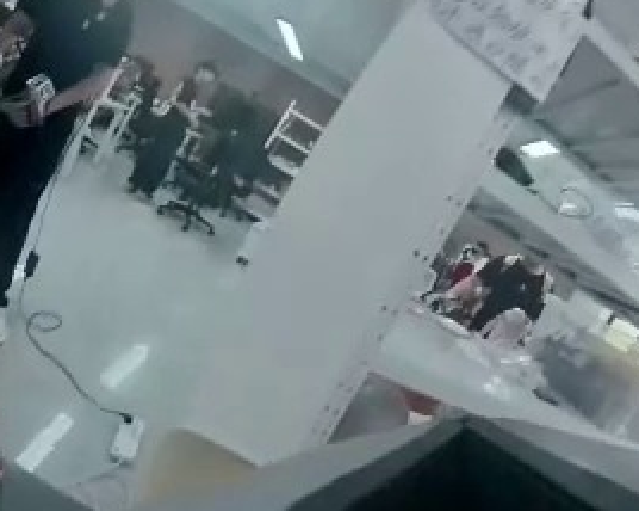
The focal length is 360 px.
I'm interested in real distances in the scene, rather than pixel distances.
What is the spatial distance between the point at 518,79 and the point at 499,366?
2.608ft

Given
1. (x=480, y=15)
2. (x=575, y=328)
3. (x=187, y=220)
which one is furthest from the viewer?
(x=187, y=220)

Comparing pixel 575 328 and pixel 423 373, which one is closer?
pixel 423 373

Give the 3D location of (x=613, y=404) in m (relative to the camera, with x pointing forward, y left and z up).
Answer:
(0.800, -0.853, -0.480)

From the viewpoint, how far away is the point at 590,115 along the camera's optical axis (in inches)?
33.86

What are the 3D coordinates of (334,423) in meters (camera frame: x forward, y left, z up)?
(0.738, -0.018, -0.352)

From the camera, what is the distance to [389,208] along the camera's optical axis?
57.3cm

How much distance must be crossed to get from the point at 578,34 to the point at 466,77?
26.2cm

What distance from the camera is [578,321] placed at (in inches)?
40.87

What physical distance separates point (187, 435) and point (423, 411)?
2.944 ft

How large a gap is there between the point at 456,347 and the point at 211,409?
2.134ft

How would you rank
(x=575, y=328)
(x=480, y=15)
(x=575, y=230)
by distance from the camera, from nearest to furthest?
1. (x=480, y=15)
2. (x=575, y=230)
3. (x=575, y=328)

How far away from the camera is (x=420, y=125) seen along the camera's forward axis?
1.790ft

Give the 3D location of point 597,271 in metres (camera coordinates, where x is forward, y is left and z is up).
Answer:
(0.658, -0.625, -0.040)

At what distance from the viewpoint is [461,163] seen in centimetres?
55.2

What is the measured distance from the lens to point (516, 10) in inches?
19.33

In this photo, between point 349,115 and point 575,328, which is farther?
point 575,328

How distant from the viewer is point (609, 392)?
0.82 meters

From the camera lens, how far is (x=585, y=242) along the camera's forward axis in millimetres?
627

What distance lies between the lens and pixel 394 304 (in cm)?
69.0

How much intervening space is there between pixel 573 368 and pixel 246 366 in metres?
1.02

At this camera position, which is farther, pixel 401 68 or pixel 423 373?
pixel 423 373

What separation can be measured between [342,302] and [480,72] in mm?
454
